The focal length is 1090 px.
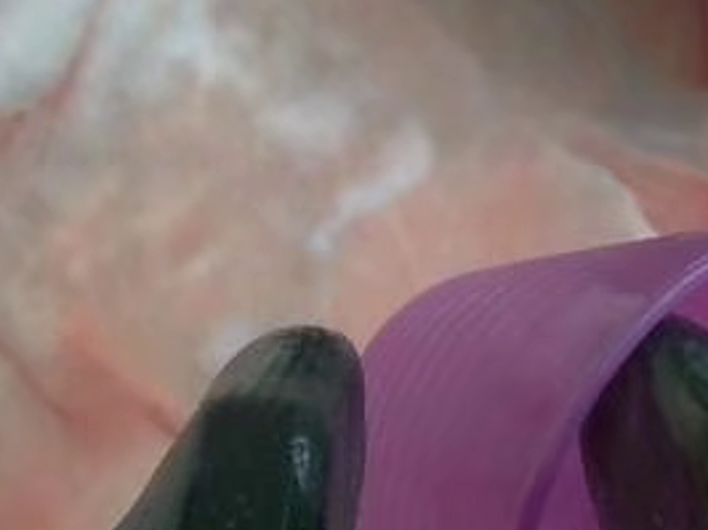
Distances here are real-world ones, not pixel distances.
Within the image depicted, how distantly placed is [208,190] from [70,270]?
0.104ft

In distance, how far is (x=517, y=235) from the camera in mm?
191

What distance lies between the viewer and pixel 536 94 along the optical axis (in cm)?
19.5

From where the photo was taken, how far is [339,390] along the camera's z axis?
0.284 feet

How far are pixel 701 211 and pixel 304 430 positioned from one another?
0.412ft

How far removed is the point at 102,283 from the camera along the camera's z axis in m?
0.209

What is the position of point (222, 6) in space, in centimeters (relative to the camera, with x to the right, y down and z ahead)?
(-2.6, -5.1, 21.5)

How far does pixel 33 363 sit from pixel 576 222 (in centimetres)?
10.6

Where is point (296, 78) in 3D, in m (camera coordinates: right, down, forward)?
(-0.011, -0.036, 0.208)

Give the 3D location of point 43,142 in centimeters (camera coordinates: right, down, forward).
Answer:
(-6.2, -2.5, 22.0)

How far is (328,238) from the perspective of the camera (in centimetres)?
19.9

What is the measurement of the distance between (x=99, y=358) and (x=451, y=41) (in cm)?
8.9

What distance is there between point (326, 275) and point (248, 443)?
0.125 m

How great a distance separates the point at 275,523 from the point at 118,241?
15.1cm

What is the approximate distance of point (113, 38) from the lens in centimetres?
22.1

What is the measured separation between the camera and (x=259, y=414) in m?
0.077

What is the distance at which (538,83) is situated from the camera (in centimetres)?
19.5

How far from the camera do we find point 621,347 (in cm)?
9.1
